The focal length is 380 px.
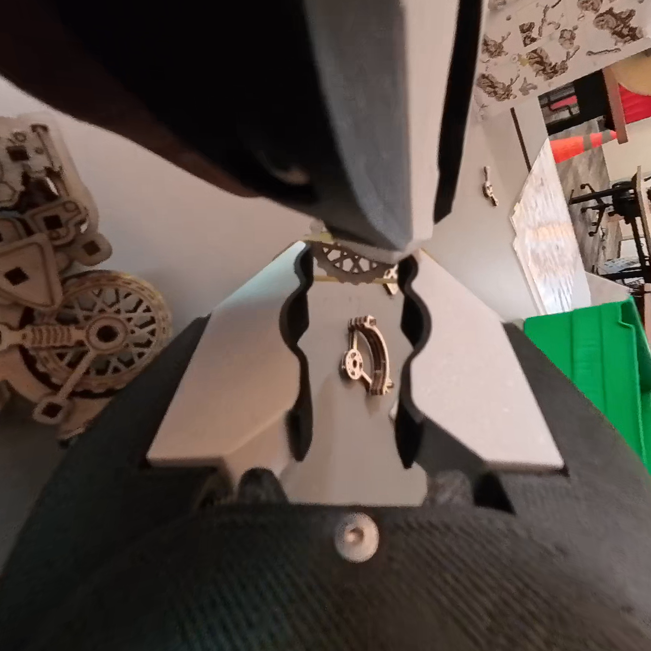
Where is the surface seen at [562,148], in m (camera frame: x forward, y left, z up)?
(2.618, -1.852, 1.390)

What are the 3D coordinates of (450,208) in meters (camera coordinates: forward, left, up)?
(0.096, -0.034, 0.032)

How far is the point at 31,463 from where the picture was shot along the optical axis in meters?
0.121

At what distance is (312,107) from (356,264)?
0.331 feet

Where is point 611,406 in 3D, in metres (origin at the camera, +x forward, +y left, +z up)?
(0.312, -0.245, -0.066)

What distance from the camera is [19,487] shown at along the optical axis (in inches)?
4.69

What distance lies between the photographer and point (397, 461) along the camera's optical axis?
0.236 metres

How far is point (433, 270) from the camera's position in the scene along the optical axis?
0.109 metres

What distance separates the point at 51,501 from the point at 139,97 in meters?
0.061

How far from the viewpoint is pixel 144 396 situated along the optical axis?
0.079 m

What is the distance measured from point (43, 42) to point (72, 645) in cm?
6.1

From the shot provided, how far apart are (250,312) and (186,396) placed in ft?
0.088

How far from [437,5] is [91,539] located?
0.081 m

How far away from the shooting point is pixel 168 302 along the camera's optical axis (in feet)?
0.478

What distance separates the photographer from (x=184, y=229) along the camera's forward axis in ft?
0.491

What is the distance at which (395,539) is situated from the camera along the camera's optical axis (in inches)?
2.10

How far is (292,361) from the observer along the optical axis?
0.084m
